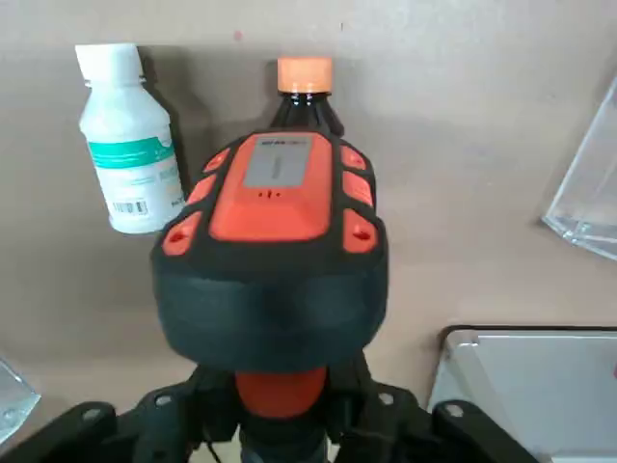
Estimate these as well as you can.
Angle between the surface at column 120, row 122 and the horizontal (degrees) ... 24 deg
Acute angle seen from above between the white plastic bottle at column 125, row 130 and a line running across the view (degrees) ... 88 deg
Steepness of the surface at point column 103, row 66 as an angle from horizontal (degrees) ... 1 deg
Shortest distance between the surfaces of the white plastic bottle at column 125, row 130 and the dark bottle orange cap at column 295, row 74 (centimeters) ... 6.3 centimetres
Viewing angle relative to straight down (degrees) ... 28 deg
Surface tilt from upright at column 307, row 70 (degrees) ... 83 deg
